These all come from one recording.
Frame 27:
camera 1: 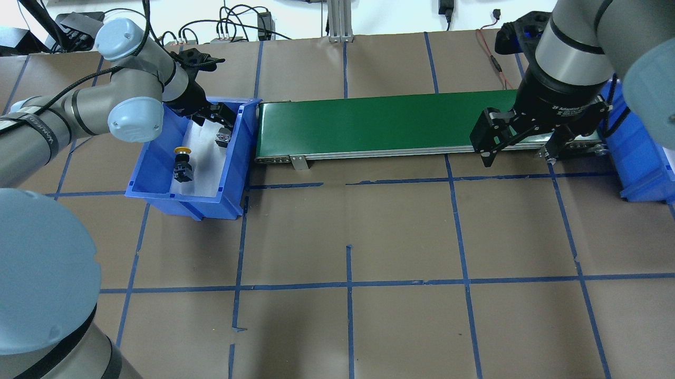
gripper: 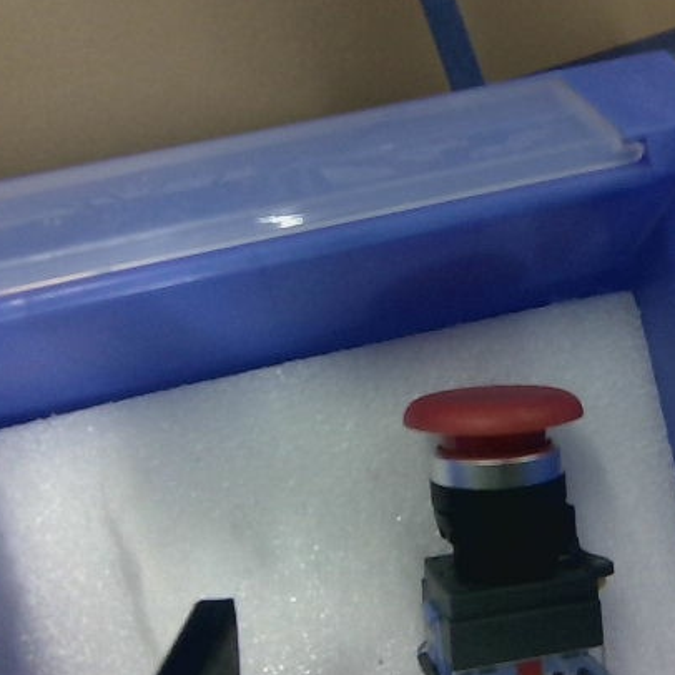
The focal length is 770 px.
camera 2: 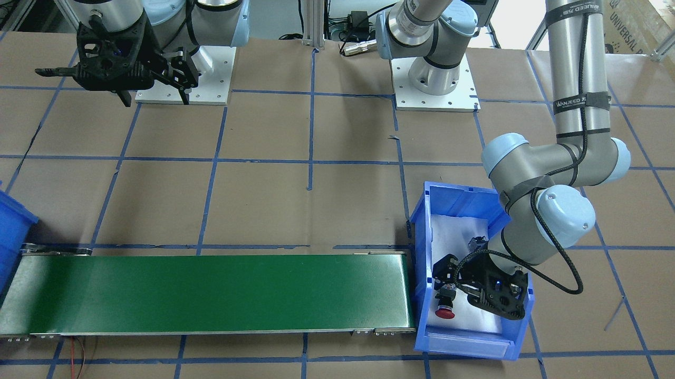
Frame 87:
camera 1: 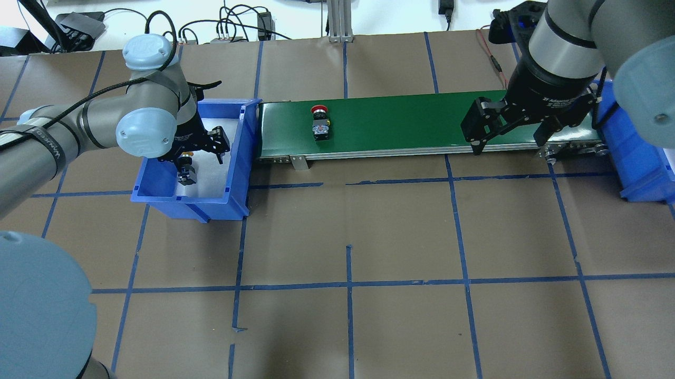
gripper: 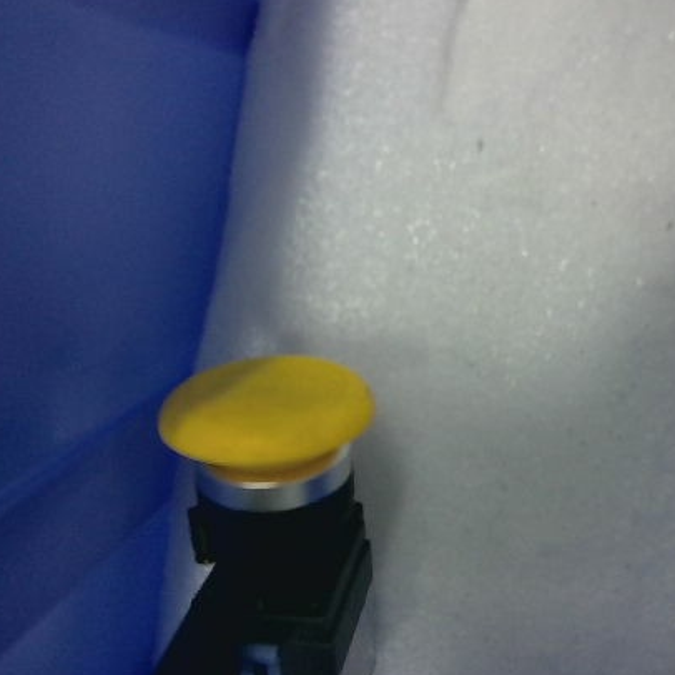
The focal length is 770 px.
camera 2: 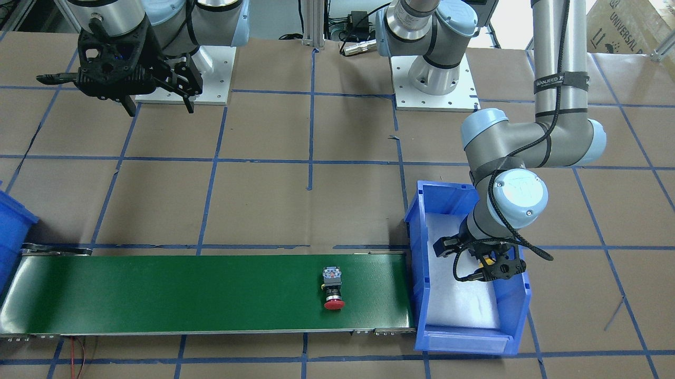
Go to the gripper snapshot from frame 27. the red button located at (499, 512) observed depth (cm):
16
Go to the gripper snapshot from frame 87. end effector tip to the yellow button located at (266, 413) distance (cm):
6
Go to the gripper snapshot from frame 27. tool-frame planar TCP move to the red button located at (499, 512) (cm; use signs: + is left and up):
-1, 2
